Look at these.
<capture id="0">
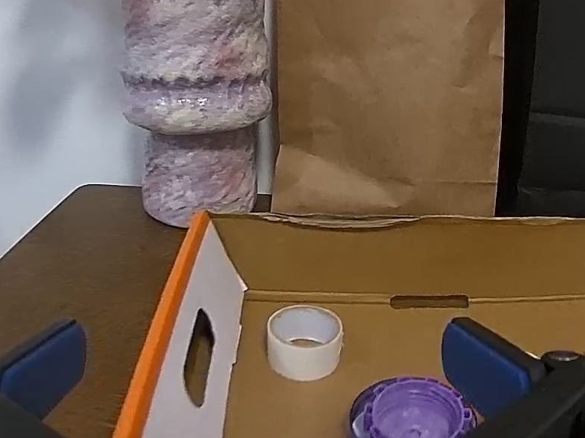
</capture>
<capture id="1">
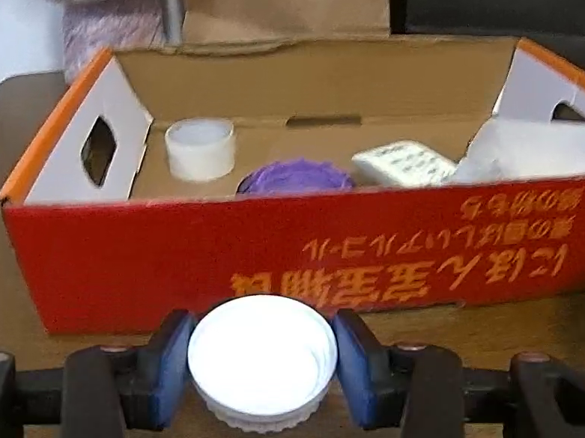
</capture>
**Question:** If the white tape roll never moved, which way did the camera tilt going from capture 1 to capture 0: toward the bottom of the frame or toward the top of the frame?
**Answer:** toward the top of the frame

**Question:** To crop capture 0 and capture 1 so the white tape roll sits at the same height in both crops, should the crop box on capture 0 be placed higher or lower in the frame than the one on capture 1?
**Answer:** lower

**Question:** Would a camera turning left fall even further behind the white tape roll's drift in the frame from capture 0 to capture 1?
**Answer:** no

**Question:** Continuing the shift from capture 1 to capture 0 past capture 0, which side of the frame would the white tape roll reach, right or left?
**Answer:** right

